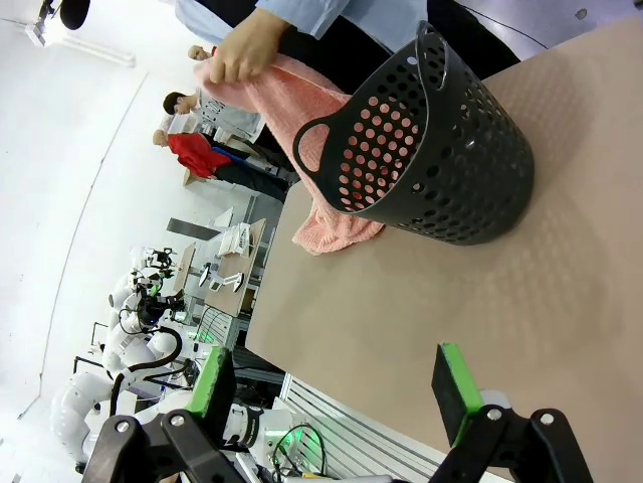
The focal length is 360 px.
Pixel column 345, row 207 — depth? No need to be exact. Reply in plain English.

The estimated depth of pixel column 345, row 207 from the camera is 436mm.

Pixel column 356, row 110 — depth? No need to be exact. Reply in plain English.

The estimated depth of pixel column 356, row 110 from the camera is 511mm.

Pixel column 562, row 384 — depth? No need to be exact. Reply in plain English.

The estimated depth of pixel column 562, row 384 from the camera is 300mm.

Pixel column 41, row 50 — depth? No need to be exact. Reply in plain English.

The estimated depth of pixel column 41, row 50 from the camera is 2695mm.

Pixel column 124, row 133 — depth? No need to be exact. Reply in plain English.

The estimated depth of pixel column 124, row 133 from the camera is 3182mm.

